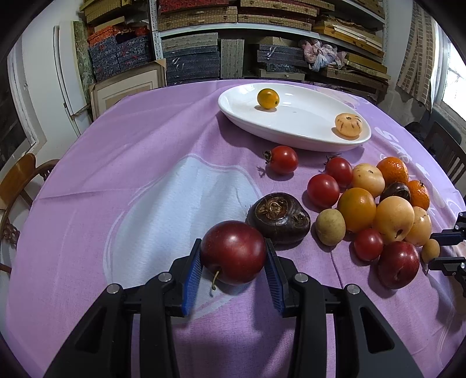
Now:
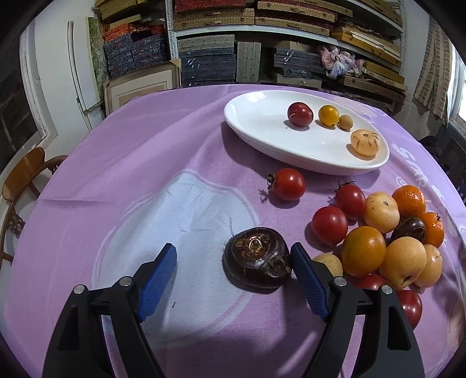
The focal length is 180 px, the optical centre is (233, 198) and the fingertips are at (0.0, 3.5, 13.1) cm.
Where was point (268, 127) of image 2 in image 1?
[261, 113]
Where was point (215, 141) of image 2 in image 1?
[214, 128]
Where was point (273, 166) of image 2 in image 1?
[267, 147]
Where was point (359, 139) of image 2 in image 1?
[342, 122]
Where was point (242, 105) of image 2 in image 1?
[234, 97]
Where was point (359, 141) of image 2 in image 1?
[342, 123]
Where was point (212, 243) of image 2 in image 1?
[223, 212]
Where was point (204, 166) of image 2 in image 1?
[206, 151]
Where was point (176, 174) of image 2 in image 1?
[182, 158]
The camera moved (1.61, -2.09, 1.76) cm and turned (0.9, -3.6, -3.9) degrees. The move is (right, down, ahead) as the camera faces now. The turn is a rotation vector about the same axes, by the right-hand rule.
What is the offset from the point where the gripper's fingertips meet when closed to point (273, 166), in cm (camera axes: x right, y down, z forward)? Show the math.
In image 1: (267, 147)
Lens distortion: small
Without the rotation = (267, 147) rotated by (-0.9, 3.6, 3.9) degrees = (282, 152)
Disparity in y = 152 - 166 = -14 px
Pixels from centre = 152 - 198 = -46 px
Depth = (focal length * move down - pixels from centre * move ahead) / disparity = (180 * (-2.09) - (-46) * 1.76) / (-14) = (-376.2 - (-80.96)) / (-14) = -295.24 / (-14) = 21.1 cm
Right of the camera: about 4.8 cm
Down from the camera: about -3.9 cm
Offset = (right, down, depth) - fingertips = (4.8, -3.9, 21.1) - (0.0, 3.5, 13.1) = (4.8, -7.4, 8.0) cm
Between the fingers? no
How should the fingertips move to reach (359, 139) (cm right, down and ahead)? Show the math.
In image 1: (342, 122)
Lens distortion: too large to triangulate
Depth by eye: about 19.0 cm
Right of the camera: about 17.0 cm
Down from the camera: about -8.0 cm
Offset = (right, down, depth) - fingertips = (17.0, -8.0, 19.0) - (0.0, 3.5, 13.1) = (17.0, -11.5, 5.9) cm
Between the fingers? no
